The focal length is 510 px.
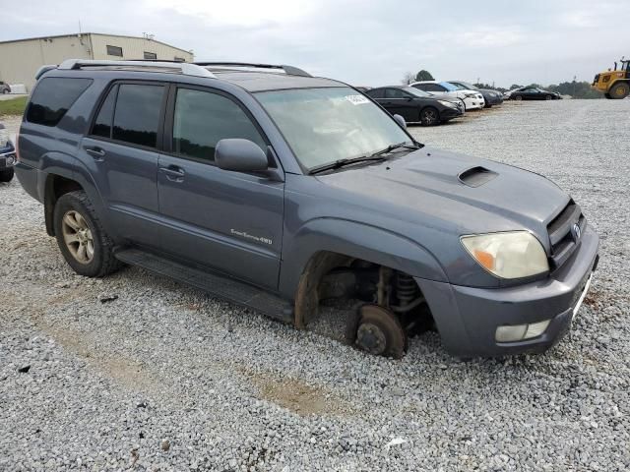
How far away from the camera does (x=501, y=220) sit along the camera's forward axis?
9.03ft

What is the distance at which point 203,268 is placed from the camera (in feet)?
12.3

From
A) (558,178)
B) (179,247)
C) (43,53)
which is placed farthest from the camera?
(43,53)

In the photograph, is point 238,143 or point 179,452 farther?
point 238,143

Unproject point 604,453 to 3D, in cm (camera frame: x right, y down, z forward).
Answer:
(136, 102, 240)

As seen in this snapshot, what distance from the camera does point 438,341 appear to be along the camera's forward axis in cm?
344

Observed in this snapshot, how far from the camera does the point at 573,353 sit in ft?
10.6

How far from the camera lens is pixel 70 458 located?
2.45 meters

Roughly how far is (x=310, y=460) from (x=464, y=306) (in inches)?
42.6

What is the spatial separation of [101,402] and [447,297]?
199cm

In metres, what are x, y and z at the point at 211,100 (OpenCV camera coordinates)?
(-0.72, -0.94, 3.55)

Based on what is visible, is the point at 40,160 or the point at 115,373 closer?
the point at 115,373

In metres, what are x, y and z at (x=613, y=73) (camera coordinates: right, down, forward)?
(18.27, -9.96, 31.27)

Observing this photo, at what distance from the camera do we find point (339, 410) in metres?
2.79

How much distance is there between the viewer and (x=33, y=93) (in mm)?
4746

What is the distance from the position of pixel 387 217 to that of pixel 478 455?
4.15 feet

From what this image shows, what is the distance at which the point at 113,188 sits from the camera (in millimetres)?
4074

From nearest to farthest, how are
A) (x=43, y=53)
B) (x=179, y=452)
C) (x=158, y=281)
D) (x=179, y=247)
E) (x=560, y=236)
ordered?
(x=179, y=452) < (x=560, y=236) < (x=179, y=247) < (x=158, y=281) < (x=43, y=53)

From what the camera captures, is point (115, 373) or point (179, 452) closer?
point (179, 452)

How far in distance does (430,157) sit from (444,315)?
1428 millimetres

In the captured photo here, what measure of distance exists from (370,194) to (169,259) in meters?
1.83

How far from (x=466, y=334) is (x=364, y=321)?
2.31 feet

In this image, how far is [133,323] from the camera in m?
3.77
